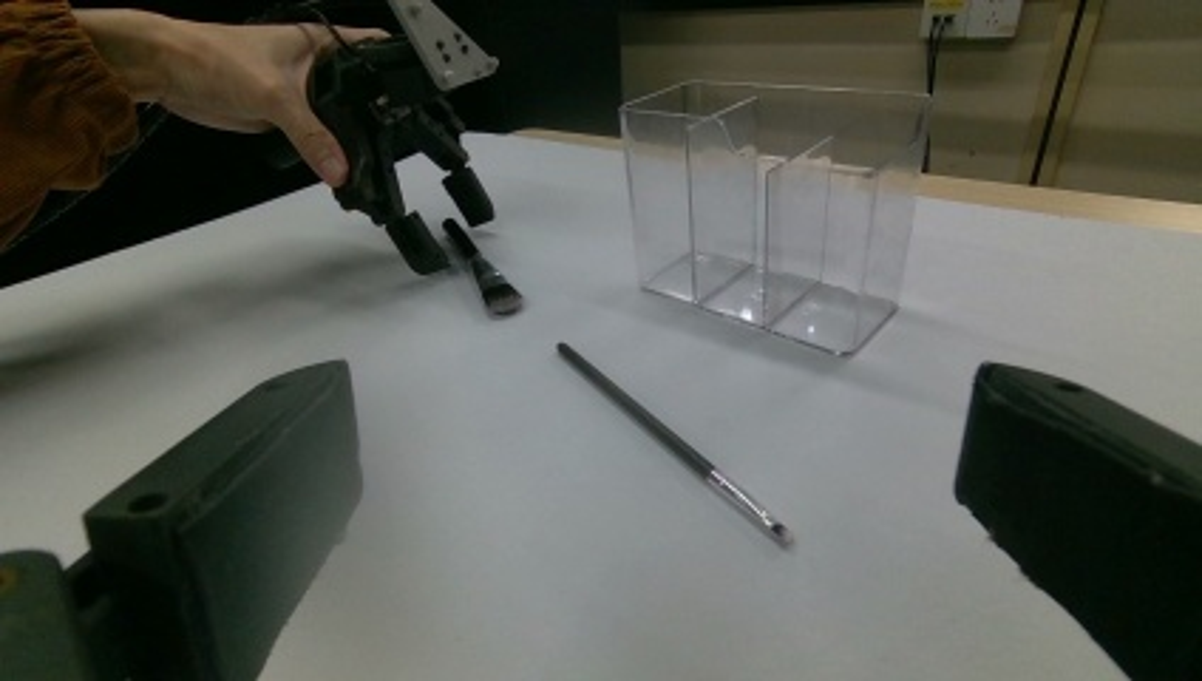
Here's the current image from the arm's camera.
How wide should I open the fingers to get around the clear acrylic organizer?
about 13.3 cm
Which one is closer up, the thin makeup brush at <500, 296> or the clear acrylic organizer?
the clear acrylic organizer
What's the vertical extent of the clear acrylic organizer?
about 9.7 cm
